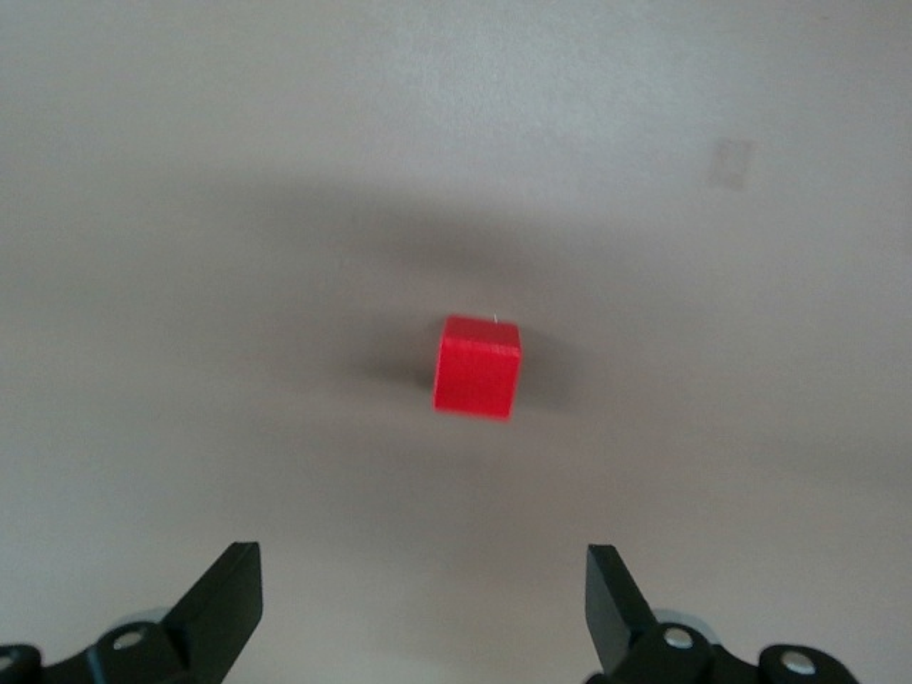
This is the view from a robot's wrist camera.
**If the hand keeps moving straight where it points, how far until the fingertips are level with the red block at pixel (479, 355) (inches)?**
Approx. 6.7 inches.

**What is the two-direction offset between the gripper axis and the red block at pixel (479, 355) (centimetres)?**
You'd move 2.1 centimetres to the right and 4.3 centimetres up.

